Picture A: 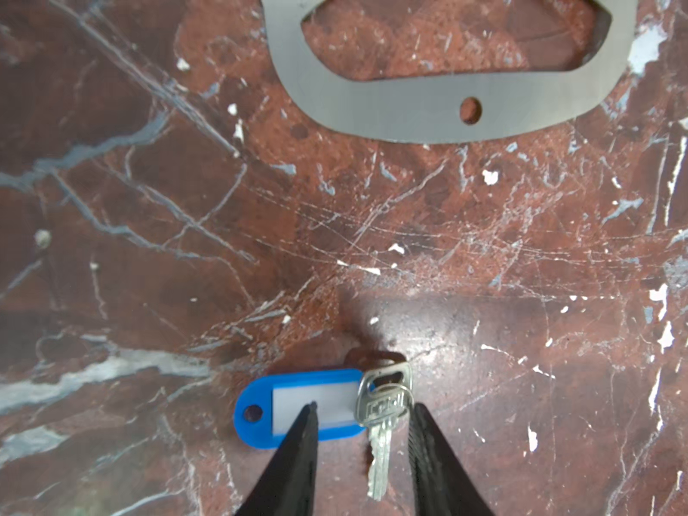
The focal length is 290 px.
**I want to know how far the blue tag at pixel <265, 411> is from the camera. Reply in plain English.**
Roughly 0.099m.

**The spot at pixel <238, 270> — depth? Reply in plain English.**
Depth: 0.094m.

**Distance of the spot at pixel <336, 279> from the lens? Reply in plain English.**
The camera is 0.100m from the spot at pixel <336, 279>.

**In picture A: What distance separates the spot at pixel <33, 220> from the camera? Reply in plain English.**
Approximately 0.084m.

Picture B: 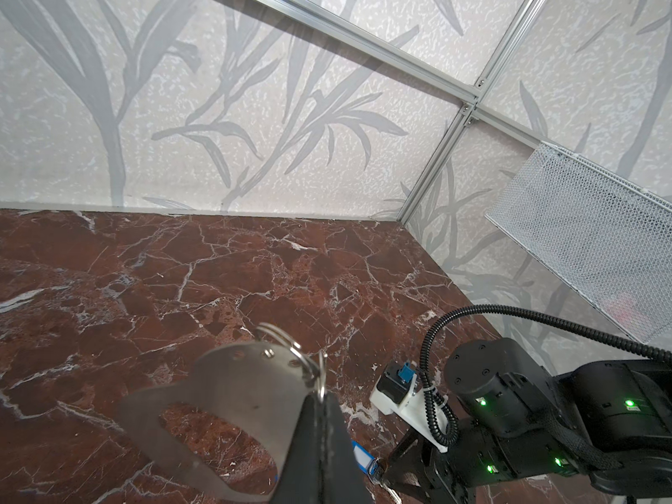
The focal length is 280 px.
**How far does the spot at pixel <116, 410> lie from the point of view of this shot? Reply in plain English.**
It's about 0.304m away.

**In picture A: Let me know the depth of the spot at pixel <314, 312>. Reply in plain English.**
Estimated at 0.100m.

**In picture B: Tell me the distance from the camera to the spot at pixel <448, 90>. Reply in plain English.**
That's 0.724m.

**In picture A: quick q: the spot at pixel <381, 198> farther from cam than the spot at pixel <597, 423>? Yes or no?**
no

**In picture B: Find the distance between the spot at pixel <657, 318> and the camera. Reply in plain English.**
Depth: 0.537m.

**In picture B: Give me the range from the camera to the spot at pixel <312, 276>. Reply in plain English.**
I'd say 0.590m.

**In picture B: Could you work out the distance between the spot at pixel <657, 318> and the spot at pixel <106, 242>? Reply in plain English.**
Estimated: 0.965m.

